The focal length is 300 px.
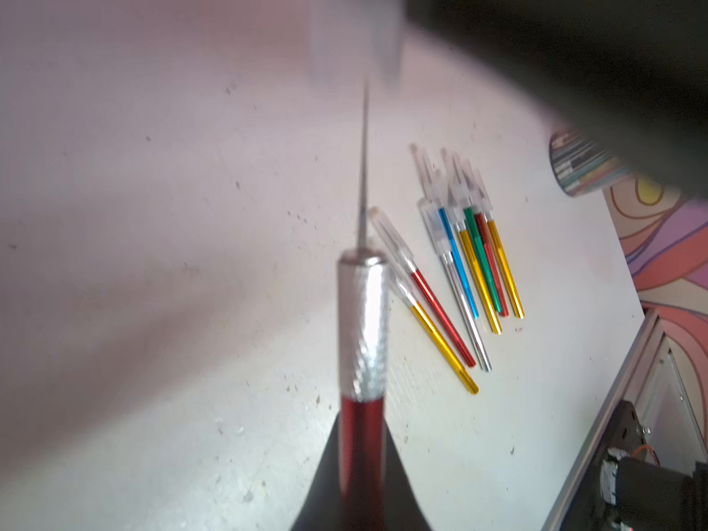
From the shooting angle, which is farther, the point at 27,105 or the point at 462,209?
the point at 462,209

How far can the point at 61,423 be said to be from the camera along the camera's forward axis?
12.3 cm

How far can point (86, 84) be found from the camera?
0.141m

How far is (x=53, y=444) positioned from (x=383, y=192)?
0.214m

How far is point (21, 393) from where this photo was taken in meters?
0.119

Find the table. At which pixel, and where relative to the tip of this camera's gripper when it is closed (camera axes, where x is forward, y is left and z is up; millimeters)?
(161, 322), offset (49, 94, 23)

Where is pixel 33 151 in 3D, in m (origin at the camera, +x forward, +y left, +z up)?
(0.129, 0.138, 0.046)

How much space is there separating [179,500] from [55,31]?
212mm

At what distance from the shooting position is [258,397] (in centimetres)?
16.2

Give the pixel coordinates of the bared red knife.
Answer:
(363, 322)

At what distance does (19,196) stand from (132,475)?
121 mm

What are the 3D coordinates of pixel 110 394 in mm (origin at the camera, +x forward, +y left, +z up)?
(132, 107, -53)

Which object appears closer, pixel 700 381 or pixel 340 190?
pixel 340 190

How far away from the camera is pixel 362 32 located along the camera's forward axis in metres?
0.236

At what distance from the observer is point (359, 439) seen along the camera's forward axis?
0.268ft

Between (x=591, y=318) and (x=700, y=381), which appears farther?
(x=700, y=381)

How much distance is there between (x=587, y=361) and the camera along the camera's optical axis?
0.346 m

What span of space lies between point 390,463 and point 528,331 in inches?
10.98

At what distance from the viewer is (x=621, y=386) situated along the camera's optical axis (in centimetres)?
37.9
